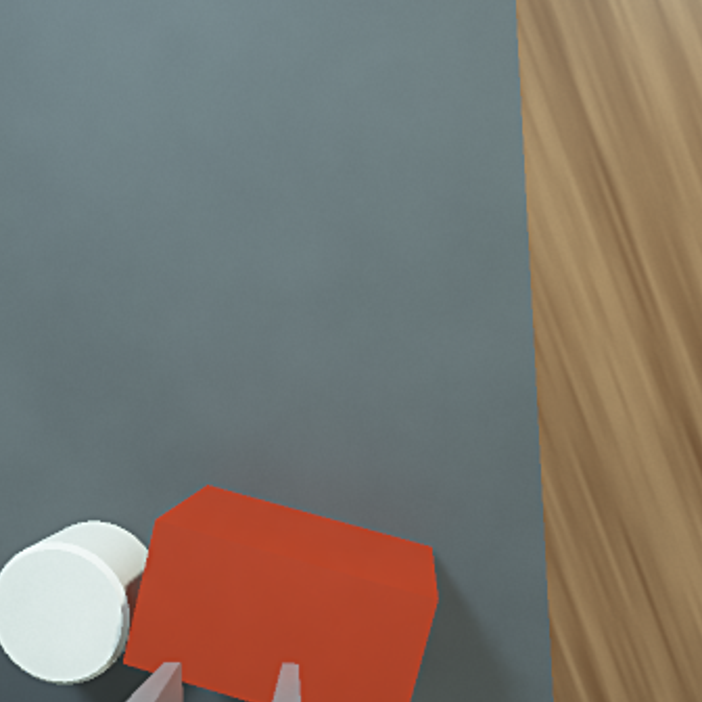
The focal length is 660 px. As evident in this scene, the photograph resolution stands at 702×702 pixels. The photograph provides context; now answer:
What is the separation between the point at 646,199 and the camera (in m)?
0.18

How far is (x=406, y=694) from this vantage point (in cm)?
14.6

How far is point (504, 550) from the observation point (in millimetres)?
184

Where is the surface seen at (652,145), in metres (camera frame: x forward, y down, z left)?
(0.182, -0.054, -0.080)

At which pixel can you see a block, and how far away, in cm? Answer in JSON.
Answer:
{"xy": [287, 604], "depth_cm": 14.8}

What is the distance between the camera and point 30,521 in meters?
0.20

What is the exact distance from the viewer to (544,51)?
0.18m

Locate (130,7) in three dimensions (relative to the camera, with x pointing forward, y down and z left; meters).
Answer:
(0.193, -0.095, 0.062)

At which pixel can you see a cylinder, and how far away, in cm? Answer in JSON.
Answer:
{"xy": [69, 602], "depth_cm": 16.9}

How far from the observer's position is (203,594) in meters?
0.15

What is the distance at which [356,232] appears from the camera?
188 mm

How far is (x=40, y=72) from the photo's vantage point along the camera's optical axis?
0.20m
